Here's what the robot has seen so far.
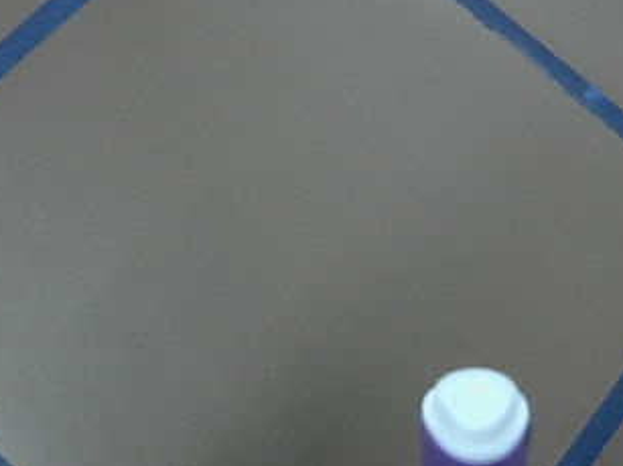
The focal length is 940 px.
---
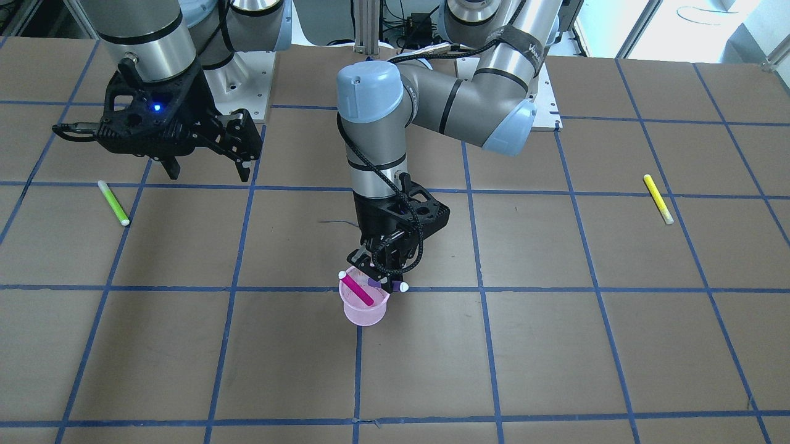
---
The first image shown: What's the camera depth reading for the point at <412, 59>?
14.0 inches
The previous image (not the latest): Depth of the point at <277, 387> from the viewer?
12.7 inches
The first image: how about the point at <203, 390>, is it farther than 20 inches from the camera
Nope
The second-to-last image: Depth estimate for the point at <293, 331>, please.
12.9 inches
